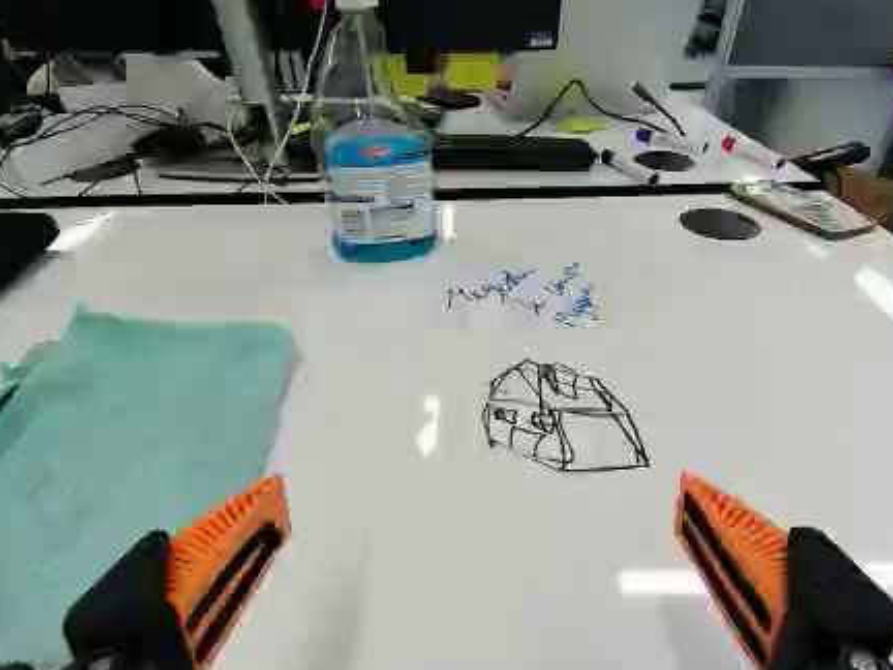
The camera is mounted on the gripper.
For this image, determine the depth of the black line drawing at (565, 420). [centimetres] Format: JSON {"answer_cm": 33.8}
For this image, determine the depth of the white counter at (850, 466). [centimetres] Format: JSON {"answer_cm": 30.7}
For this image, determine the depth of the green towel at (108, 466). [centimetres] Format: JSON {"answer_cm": 28.0}
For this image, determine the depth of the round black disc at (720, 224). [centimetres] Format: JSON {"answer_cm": 58.4}
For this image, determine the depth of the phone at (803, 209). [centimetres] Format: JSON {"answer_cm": 59.5}
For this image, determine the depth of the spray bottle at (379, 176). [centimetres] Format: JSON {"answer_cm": 46.1}
